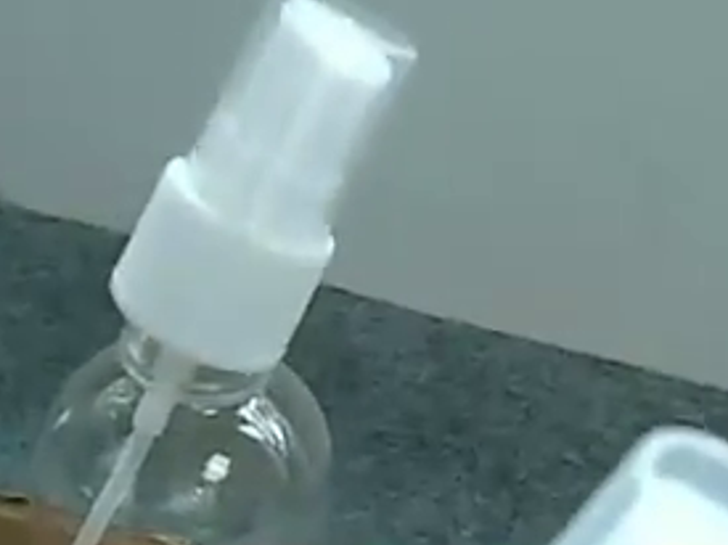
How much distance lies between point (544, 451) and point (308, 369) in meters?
0.069

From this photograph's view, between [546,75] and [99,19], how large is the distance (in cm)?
12.8

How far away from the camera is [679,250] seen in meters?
0.349

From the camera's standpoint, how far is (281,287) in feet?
0.453

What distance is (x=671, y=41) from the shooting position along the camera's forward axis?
1.061 ft

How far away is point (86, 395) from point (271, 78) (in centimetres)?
5.0

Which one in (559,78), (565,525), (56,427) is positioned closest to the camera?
(56,427)

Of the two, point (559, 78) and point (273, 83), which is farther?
point (559, 78)

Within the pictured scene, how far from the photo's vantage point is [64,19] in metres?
0.353

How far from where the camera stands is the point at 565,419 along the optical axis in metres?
0.335

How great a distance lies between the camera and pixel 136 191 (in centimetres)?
37.4

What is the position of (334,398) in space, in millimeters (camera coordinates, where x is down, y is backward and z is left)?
(34, -324, 8)

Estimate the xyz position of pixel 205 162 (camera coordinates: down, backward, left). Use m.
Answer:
(-0.012, -0.137, 0.018)

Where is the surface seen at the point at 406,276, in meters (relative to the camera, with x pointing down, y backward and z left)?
(0.001, -0.369, -0.013)

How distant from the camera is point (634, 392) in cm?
35.3

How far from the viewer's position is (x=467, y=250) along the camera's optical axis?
0.361m

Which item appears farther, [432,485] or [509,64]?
[509,64]

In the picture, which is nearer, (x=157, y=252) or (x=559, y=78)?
(x=157, y=252)

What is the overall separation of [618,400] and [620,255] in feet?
0.138

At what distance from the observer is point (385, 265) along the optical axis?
0.369 m

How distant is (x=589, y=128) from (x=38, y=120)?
16.4cm

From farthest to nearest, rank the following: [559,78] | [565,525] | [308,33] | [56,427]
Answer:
[559,78] → [565,525] → [56,427] → [308,33]
